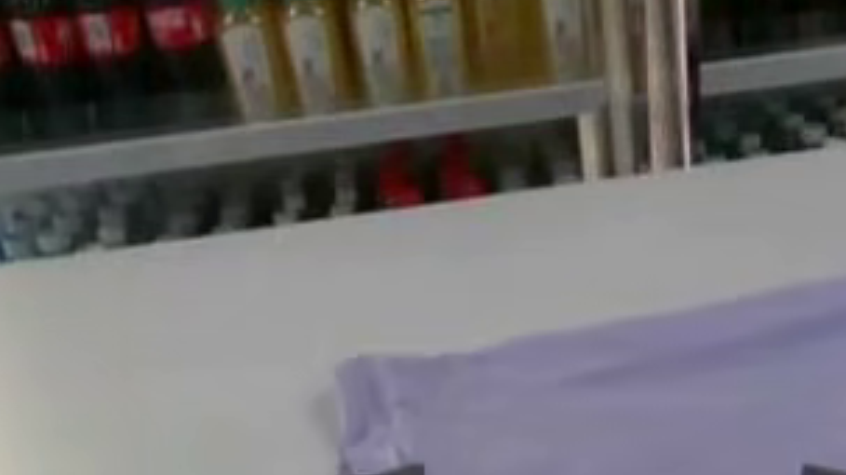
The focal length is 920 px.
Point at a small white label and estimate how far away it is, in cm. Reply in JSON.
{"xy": [308, 32], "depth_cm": 103.1}
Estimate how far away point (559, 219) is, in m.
0.541
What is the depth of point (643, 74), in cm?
101.4
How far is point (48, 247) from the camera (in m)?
1.122
